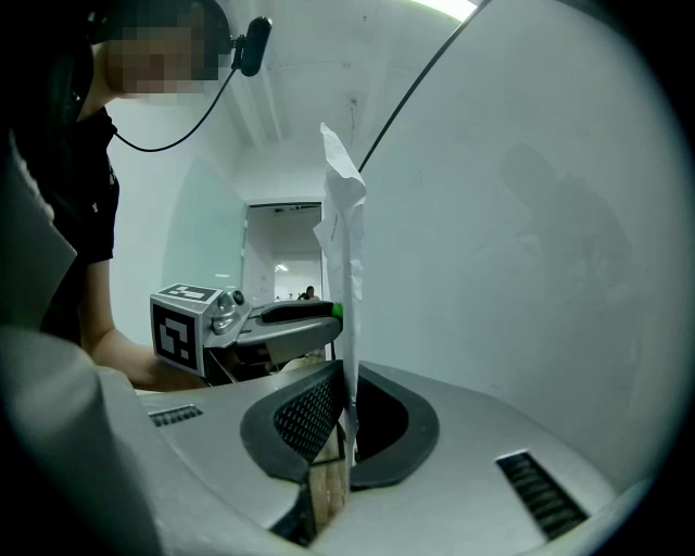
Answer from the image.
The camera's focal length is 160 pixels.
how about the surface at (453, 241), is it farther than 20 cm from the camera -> yes
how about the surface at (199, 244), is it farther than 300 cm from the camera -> no
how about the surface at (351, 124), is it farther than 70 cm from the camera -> yes
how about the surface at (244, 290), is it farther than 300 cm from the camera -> no
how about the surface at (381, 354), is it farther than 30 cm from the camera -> yes
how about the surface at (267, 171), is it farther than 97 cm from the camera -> yes
